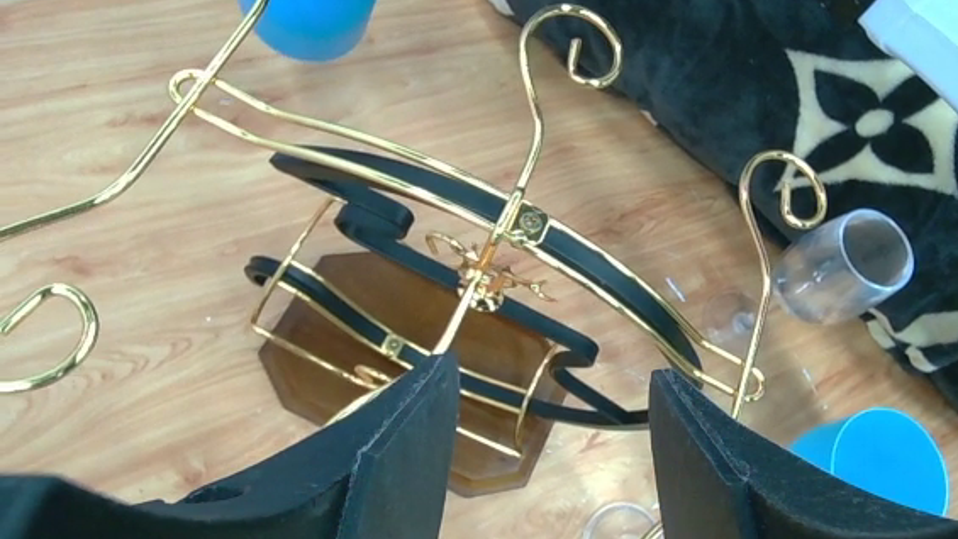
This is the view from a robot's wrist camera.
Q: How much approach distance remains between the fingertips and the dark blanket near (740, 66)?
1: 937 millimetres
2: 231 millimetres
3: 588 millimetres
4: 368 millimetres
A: 4: 368 millimetres
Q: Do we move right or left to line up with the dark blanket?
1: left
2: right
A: 2: right
